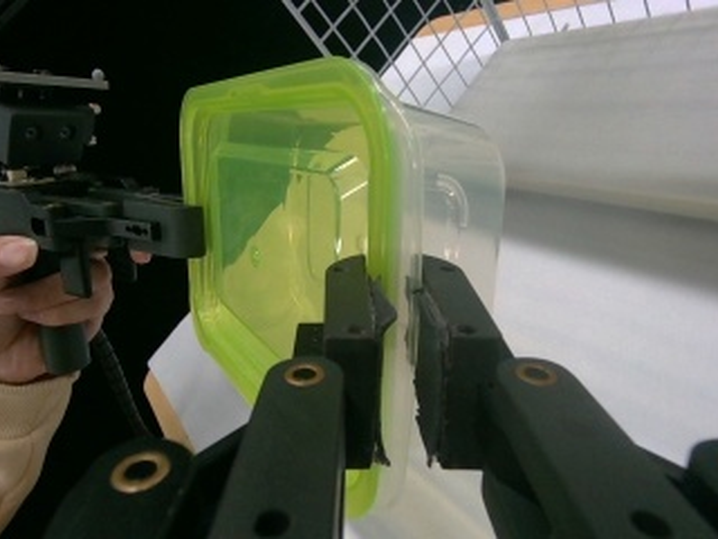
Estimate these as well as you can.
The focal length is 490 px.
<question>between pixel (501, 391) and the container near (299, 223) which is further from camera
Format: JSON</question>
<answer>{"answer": "container near (299, 223)"}</answer>
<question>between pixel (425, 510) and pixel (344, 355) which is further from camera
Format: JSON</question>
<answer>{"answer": "pixel (425, 510)"}</answer>
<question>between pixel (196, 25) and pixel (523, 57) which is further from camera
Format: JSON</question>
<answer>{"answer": "pixel (196, 25)"}</answer>
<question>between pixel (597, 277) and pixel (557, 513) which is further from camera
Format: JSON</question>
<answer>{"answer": "pixel (597, 277)"}</answer>
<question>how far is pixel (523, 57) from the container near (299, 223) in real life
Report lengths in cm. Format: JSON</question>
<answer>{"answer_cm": 32.7}</answer>
